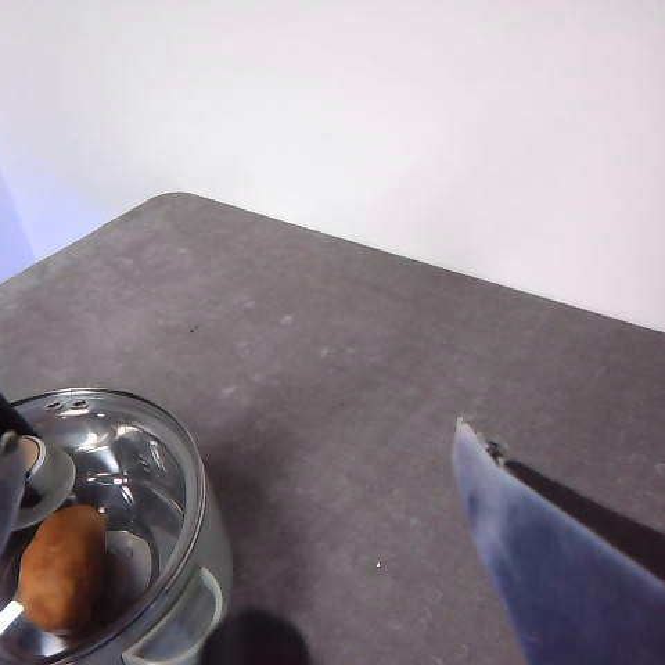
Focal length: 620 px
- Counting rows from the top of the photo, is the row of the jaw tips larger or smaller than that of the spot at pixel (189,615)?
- Smaller
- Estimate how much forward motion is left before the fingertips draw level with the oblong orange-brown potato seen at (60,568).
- About 23.6 cm
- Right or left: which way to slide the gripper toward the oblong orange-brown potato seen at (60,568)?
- Left
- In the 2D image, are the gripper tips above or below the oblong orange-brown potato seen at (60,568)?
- Above
